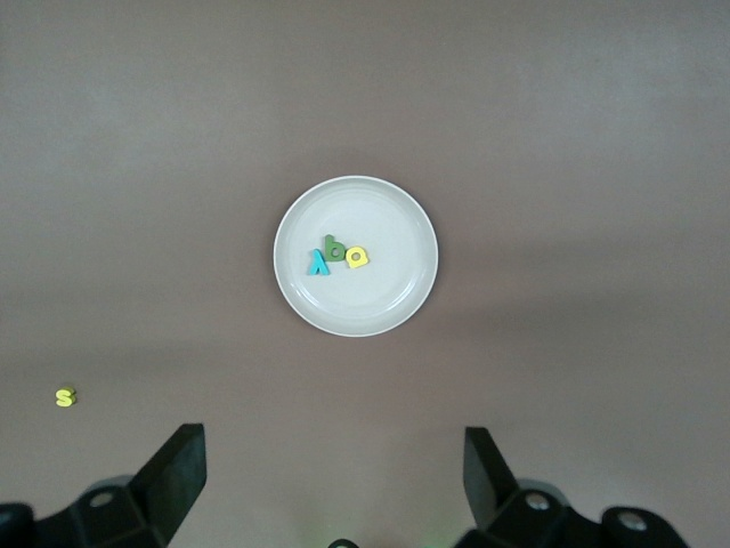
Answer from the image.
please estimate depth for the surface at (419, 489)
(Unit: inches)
about 25 in
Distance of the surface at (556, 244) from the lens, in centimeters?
about 56 cm
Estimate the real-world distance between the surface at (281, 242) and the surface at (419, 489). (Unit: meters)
about 0.41 m
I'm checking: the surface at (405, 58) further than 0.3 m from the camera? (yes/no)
yes
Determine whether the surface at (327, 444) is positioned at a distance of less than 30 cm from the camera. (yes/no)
no
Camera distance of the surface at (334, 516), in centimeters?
about 65 cm
